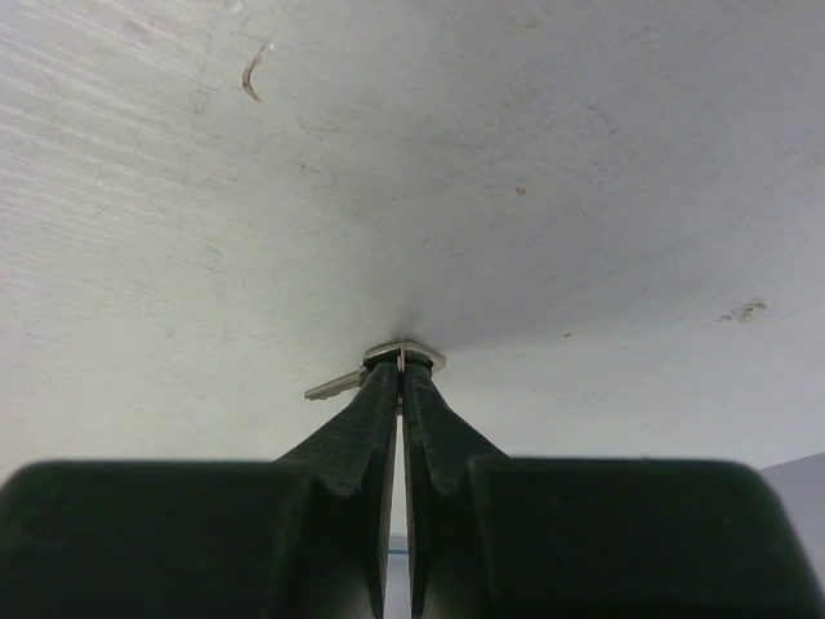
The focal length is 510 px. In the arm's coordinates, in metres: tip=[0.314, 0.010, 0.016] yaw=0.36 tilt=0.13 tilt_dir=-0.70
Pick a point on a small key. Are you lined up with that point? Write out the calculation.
Small key: pixel (330, 390)
Where the gripper would land: (397, 337)
Error right in the image ≈ -0.024 m
Error up in the image ≈ -0.034 m
Image right, in the arm's axes = (cos(yaw), sin(yaw)) = (cos(0.36), sin(0.36)) = (0.936, 0.352)
Image up, in the arm's axes = (-sin(yaw), cos(yaw)) = (-0.352, 0.936)
Move = error right · image right + error up · image up = -0.024 · (0.936, 0.352) + (-0.034) · (-0.352, 0.936) = (-0.010, -0.040) m
New position = tip + move = (0.314, 0.010) + (-0.010, -0.040) = (0.304, -0.030) m
Distance to move = √((-0.010)² + (-0.040)²) = 0.041 m
Lined up (within 0.02 m)? 0.041 ≥ 0.02, so no
